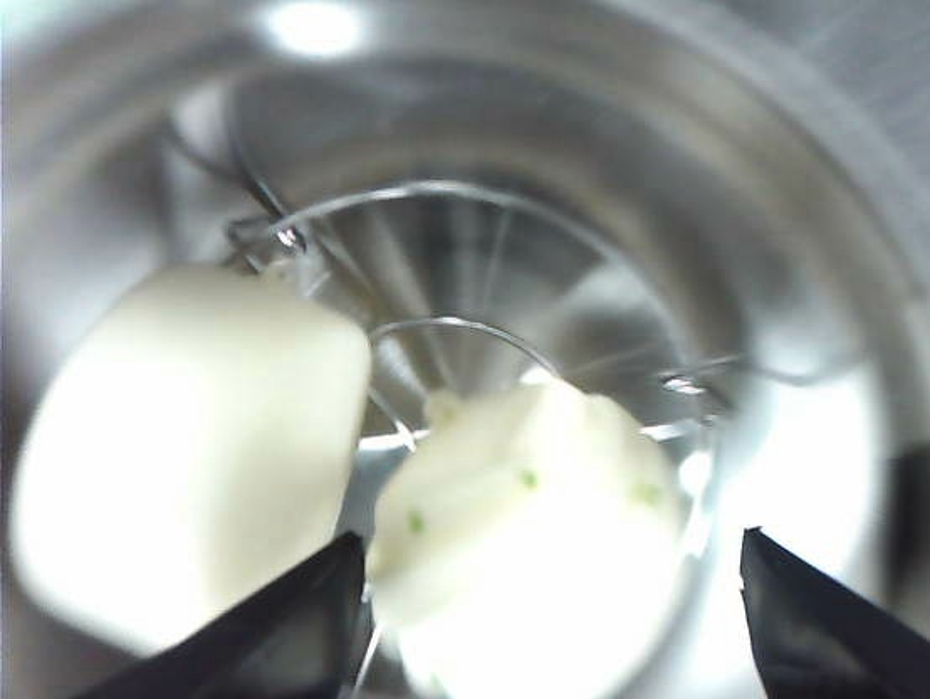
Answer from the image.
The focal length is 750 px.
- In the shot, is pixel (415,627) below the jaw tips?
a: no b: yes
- b
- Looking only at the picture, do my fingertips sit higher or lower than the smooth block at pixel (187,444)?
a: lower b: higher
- a
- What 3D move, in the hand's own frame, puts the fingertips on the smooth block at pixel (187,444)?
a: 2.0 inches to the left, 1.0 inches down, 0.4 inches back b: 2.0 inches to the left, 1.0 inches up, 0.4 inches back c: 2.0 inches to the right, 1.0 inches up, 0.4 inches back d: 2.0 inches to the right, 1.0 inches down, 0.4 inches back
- b
